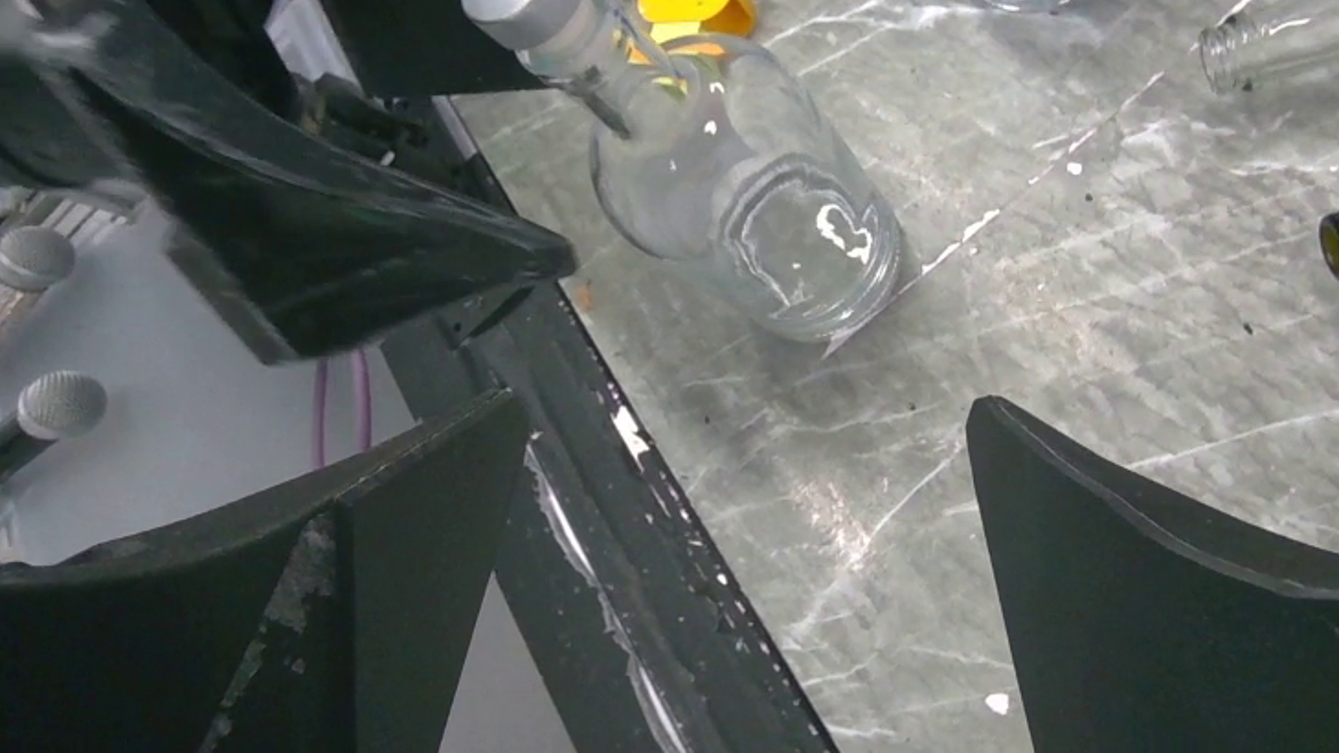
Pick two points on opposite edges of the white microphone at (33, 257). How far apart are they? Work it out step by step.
Actual size ≈ 5.6 cm
Edges: (33, 226), (33, 292)
Apparent size = 292 - 226 = 66 px
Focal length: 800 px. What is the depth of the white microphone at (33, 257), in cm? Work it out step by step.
Depth = focal length × actual size / apparent size = 800 × 5.6 / 66 = 67.9 cm
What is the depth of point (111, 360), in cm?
64.1
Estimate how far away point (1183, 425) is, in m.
0.34
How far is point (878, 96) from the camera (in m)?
0.43
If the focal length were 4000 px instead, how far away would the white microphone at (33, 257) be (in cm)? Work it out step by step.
Depth = focal length × actual size / apparent size = 4000 × 5.6 / 66 = 339.4 cm
